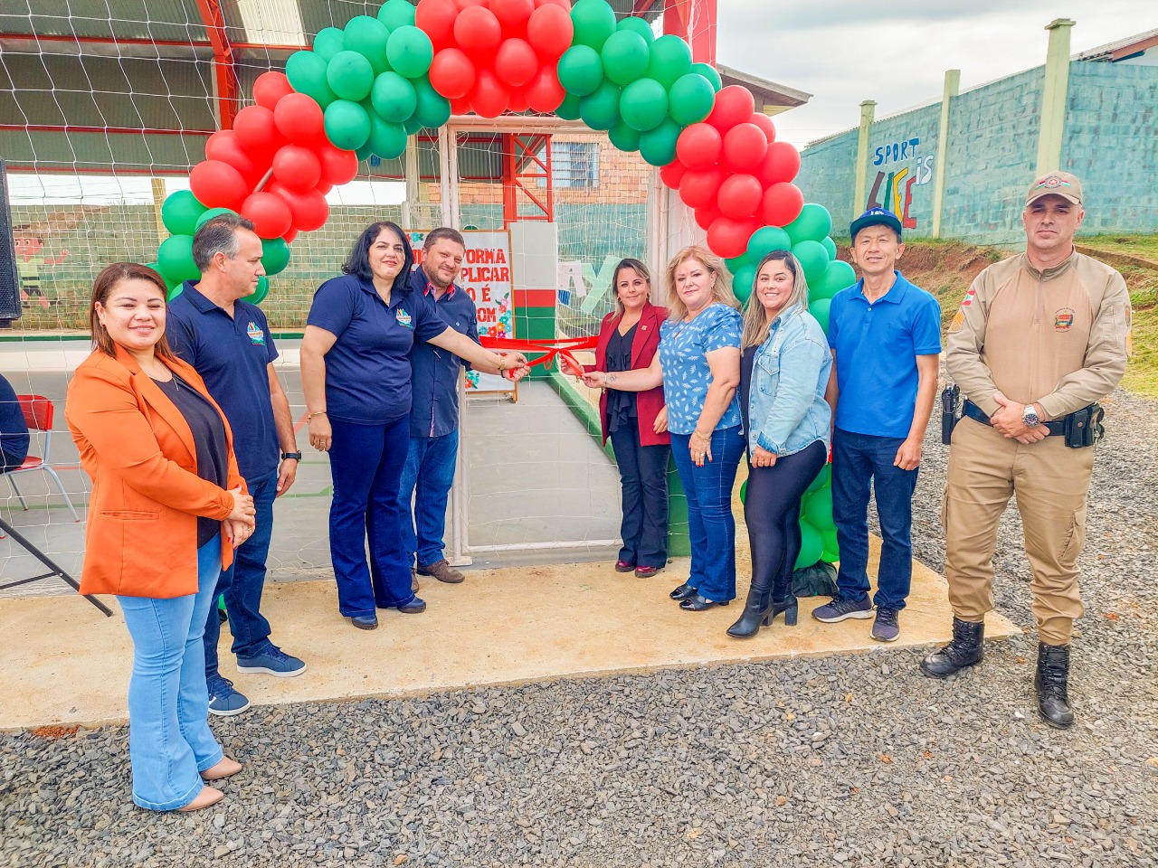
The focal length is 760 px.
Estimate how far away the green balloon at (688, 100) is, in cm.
337.9
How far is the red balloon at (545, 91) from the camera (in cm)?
348.2
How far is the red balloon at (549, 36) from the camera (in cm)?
331.6
